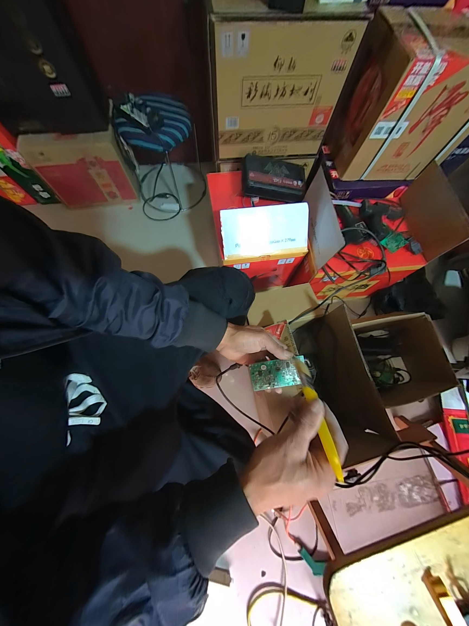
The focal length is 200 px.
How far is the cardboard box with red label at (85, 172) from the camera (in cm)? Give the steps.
Edge pixels: (17, 151), (119, 142)
Real size ≈ 44.8 cm
Size in the image = sqrt((119 - 17)^2 + (151 - 142)^2) = 102 px
Depth = focal length * real size / size in the image = 200 * 44.8 / 102 = 87.8 cm
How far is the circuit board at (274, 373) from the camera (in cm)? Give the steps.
Edge pixels: (250, 377), (297, 371)
Real size ≈ 8.7 cm
Size in the image = sqrt((297 - 250)^2 + (377 - 371)^2) = 47 px
Depth = focal length * real size / size in the image = 200 * 8.7 / 47 = 37.0 cm
